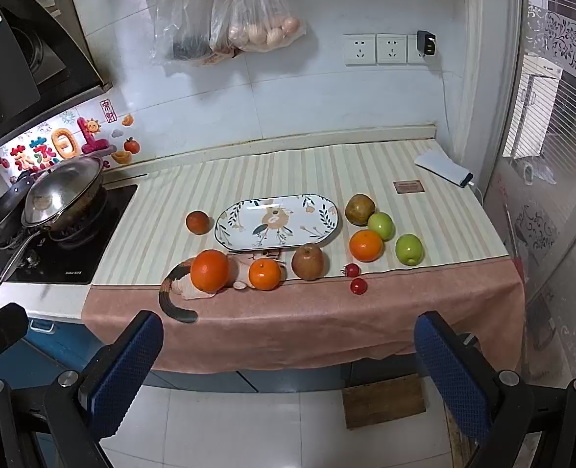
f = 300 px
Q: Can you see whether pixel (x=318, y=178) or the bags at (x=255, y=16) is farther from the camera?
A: pixel (x=318, y=178)
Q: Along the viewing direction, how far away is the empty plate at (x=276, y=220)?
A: about 27.3 in
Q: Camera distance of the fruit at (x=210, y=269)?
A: about 21.9 in
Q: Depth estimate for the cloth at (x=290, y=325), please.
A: about 21.2 in
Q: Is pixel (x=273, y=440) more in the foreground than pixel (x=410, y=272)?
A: nope
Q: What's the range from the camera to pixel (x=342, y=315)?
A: about 20.6 in
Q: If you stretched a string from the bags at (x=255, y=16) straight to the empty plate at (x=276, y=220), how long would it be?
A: about 19.0 in
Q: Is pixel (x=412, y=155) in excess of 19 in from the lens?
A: yep
